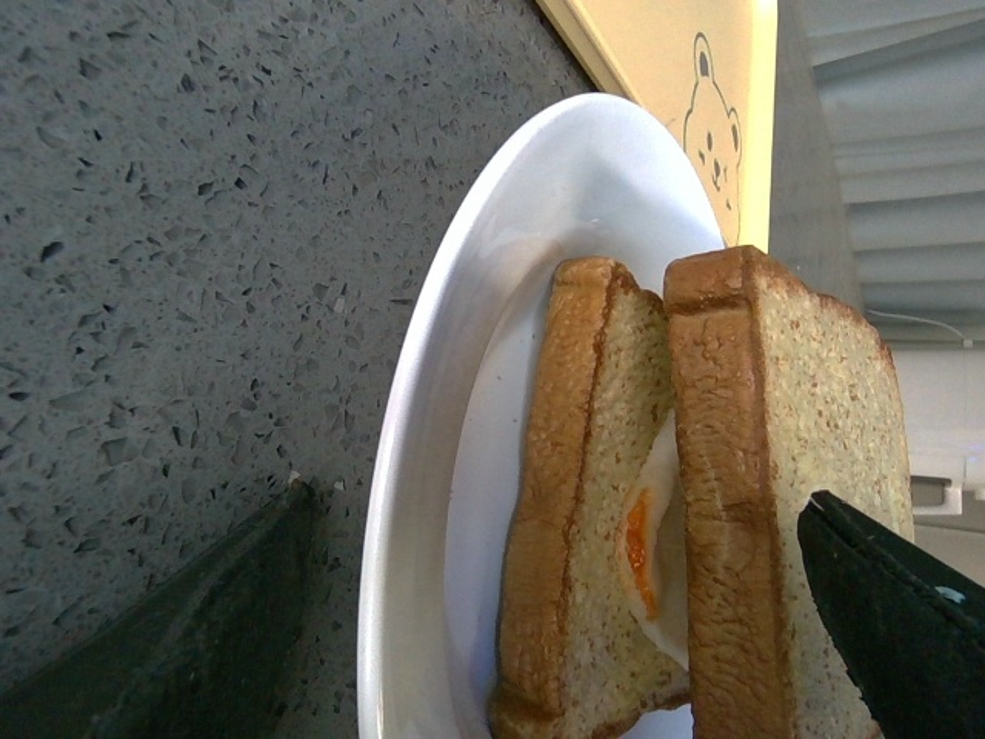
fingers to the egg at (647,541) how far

6 centimetres

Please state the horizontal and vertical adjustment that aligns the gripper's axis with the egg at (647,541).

3 centimetres to the right, then 4 centimetres down

